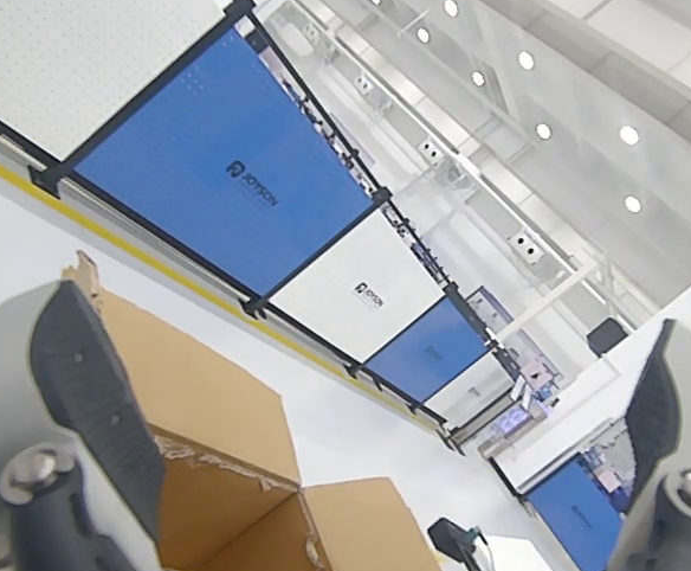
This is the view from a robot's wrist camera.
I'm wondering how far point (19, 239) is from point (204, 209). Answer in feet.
About 4 feet, straight-line.
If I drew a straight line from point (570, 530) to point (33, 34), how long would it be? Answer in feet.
Roughly 26 feet in a straight line.
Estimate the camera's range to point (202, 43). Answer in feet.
Point (202, 43) sits about 8 feet away.
